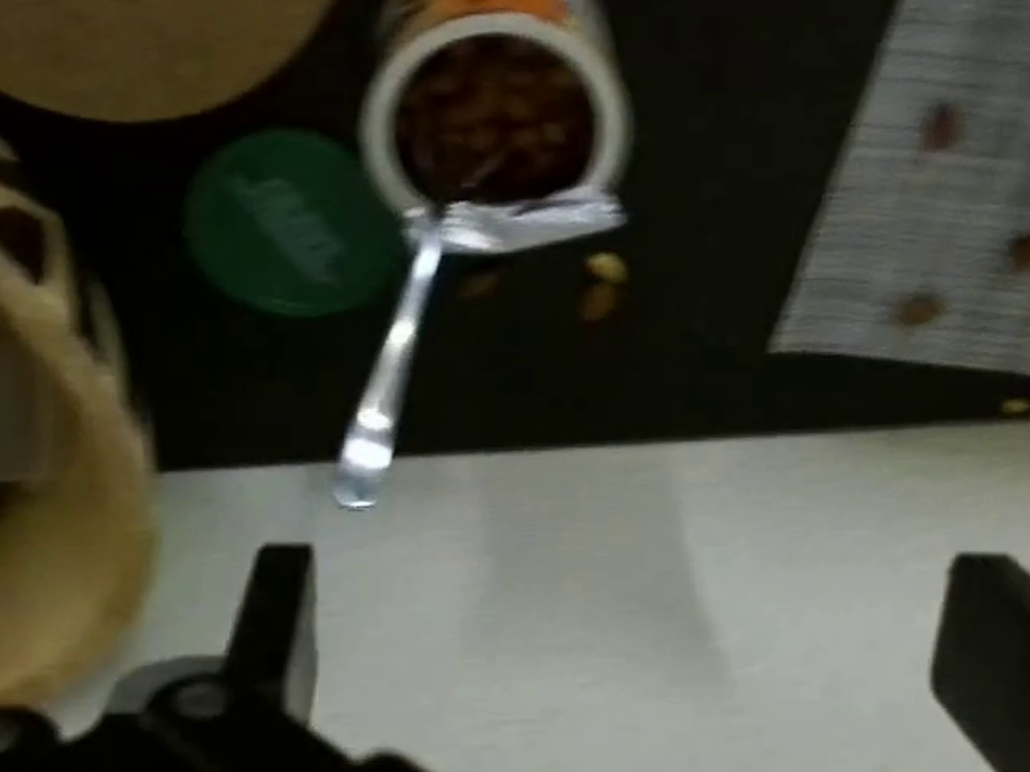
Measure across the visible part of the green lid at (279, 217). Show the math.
Real span ≈ 8.4 cm
Edge pixels: (228, 144), (343, 310)
Apparent span = √((343 - 228)² + (310 - 144)²) = 202 px
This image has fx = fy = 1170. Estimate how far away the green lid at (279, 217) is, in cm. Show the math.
Distance from the camera = focal length · real span / apparent span = 1170 · 8.4 / 202 = 48.7 cm
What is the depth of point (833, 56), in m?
0.424
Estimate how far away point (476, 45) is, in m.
0.376
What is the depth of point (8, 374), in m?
0.427
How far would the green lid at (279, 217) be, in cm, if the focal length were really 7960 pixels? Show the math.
Distance from the camera = focal length · real span / apparent span = 7960 · 8.4 / 202 = 331.0 cm
